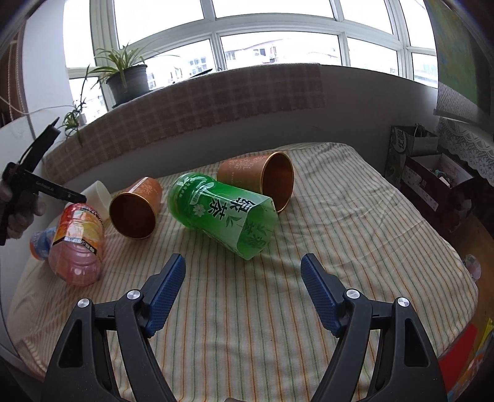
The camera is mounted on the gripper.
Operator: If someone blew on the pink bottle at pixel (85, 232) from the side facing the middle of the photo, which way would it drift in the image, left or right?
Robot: Left.
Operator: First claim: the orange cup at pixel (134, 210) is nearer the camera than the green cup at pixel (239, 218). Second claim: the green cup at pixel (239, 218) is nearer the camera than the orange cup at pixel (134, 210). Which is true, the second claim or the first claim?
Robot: The second claim.
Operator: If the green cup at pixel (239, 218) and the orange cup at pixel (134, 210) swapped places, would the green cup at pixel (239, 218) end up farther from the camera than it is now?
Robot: Yes.
